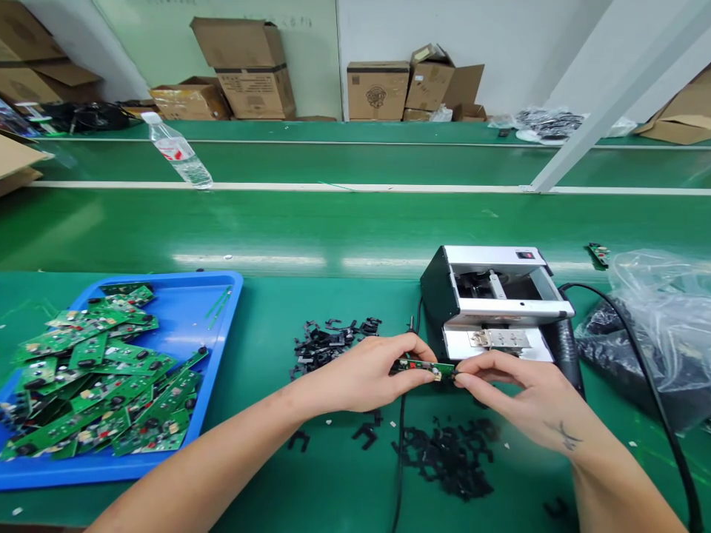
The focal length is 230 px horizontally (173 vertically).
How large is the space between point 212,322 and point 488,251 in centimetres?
45.1

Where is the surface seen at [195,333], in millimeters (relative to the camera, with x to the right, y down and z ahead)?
(-261, 146, 385)

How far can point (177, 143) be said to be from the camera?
59.0cm

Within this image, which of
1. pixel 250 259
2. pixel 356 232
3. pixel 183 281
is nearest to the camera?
pixel 183 281

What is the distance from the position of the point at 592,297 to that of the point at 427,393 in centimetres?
38.0

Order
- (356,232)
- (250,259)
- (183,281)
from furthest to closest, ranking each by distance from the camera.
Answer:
(356,232)
(250,259)
(183,281)

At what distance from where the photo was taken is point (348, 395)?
207 millimetres

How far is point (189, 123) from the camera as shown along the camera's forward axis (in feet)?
4.186

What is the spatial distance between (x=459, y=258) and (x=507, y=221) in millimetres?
411

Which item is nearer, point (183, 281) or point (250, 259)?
point (183, 281)

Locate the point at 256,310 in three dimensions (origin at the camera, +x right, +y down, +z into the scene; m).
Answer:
(-0.176, 0.105, 0.417)

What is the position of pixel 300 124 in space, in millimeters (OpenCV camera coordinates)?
(-263, -901, 1114)

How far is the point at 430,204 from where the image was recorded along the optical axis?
2.109 ft

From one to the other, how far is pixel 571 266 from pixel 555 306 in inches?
13.76

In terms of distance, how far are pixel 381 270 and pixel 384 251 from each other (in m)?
0.069

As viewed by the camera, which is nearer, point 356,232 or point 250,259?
point 250,259

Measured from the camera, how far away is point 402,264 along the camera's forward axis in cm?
48.6

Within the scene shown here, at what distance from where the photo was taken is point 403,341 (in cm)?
24.5

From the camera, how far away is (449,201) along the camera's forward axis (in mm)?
653

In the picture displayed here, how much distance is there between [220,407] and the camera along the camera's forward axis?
318 millimetres

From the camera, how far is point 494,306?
257mm

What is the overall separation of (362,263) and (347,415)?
0.324 meters
